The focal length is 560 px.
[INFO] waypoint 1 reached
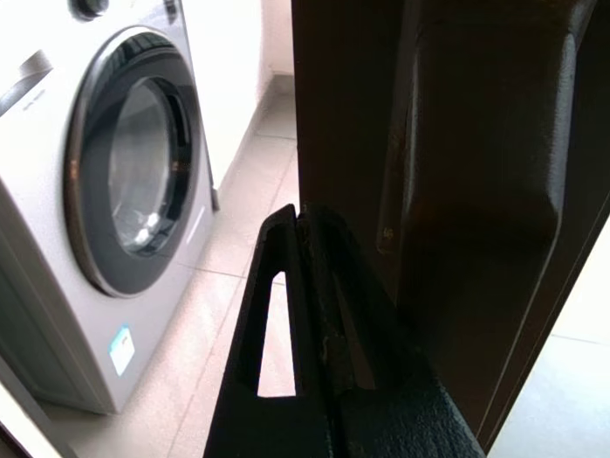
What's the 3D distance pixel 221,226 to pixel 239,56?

0.5 metres

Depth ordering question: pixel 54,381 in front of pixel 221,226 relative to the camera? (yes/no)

yes

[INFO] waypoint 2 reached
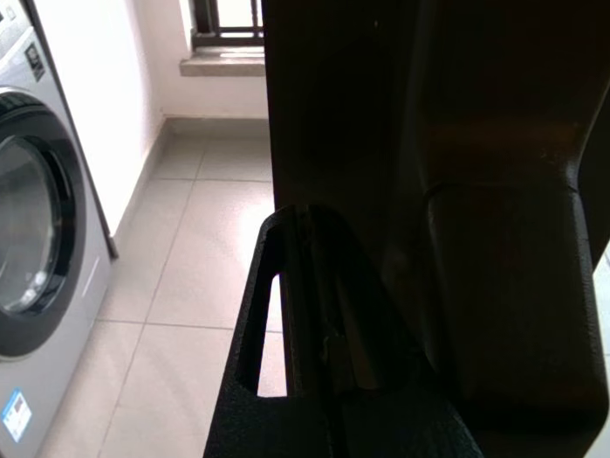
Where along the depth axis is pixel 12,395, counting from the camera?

1.0 metres

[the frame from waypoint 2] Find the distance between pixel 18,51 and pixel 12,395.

0.7 metres

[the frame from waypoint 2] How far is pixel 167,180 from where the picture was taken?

1.8 metres

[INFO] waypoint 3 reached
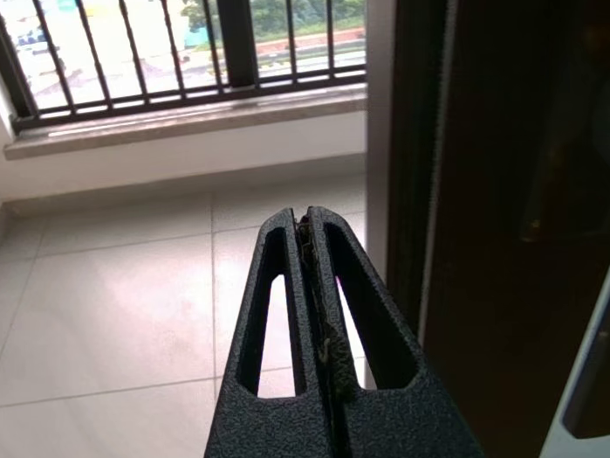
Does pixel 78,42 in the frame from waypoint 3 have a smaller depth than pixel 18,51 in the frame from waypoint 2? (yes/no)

no

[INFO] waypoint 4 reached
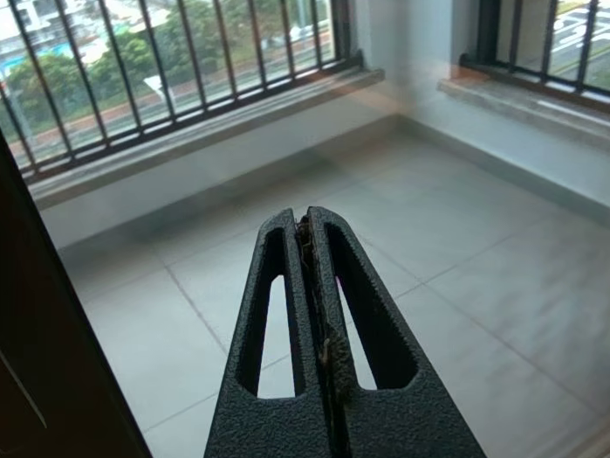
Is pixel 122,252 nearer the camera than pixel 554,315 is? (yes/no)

no

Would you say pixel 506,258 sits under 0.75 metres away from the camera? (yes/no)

no

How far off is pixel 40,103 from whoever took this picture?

1.7 metres

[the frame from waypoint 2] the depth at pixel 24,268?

1.0 metres

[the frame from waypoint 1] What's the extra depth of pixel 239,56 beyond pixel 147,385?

0.3 metres

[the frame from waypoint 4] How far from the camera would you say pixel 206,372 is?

1.4 metres

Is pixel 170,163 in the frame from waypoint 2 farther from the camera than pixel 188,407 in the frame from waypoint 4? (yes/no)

yes

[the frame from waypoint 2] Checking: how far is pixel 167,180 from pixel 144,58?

0.4 metres

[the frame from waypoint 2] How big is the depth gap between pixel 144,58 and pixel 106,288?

0.3 metres

